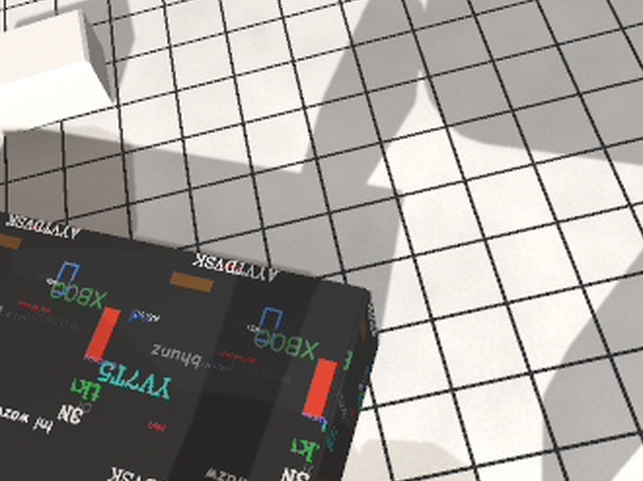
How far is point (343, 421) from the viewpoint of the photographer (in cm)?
17.5

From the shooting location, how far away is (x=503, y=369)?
0.643 ft

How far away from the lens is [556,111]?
0.756 feet

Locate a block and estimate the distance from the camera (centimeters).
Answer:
(36, 74), 23.5 centimeters

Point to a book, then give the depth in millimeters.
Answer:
(75, 464), 163 millimeters

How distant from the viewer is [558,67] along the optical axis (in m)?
0.238

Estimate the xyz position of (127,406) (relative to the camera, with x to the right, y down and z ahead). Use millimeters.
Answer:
(-42, 36, 168)

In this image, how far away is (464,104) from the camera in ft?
0.774

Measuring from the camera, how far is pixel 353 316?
6.77 inches

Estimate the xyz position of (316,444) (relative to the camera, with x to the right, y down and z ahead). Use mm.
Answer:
(-1, 41, 159)

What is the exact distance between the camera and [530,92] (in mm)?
235

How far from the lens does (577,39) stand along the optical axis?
0.793 feet
